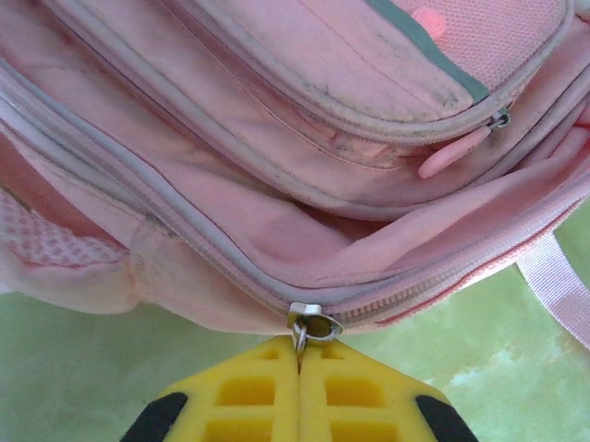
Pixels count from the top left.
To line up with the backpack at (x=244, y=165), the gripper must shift left.
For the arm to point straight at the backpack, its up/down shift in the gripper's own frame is 3.1 cm up.
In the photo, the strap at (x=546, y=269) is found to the right of the gripper.
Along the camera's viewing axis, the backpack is 11.6 cm out.
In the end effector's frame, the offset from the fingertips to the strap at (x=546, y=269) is 12.7 cm right, 4.0 cm down and 8.3 cm forward.
